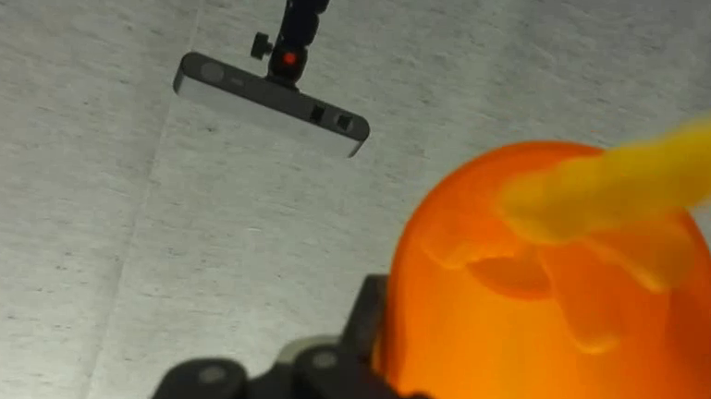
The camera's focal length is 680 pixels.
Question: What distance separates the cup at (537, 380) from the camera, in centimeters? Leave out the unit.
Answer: 15

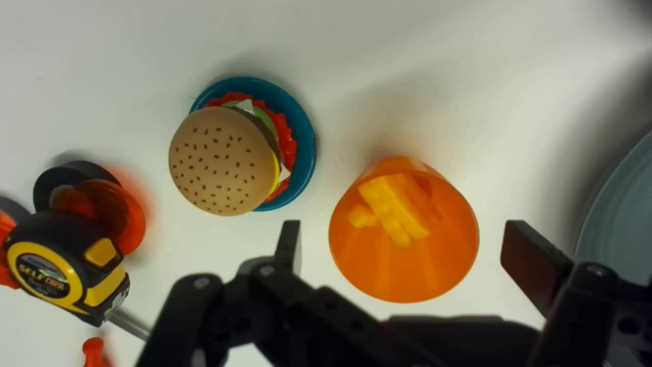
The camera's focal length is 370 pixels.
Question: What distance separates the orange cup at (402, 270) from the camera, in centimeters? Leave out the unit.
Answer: 23

